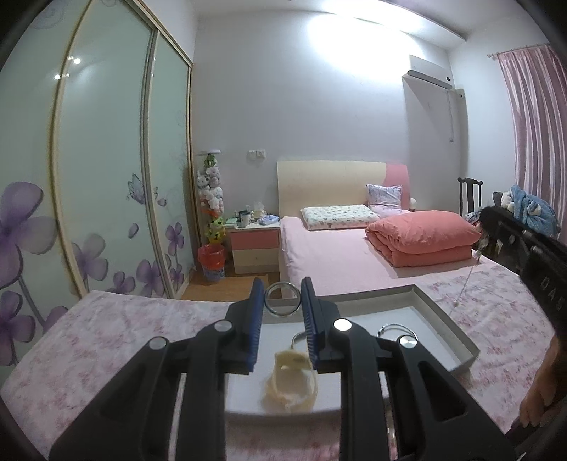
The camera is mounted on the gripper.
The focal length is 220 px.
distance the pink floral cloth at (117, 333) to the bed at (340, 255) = 4.0 feet.
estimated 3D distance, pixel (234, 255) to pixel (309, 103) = 5.5 feet.
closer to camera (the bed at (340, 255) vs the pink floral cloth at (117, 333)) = The pink floral cloth.
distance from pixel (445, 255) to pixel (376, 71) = 7.0 feet.
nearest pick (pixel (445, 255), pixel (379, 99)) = Pixel (445, 255).
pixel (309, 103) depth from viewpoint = 6.4 feet.
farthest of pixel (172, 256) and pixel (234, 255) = Pixel (234, 255).
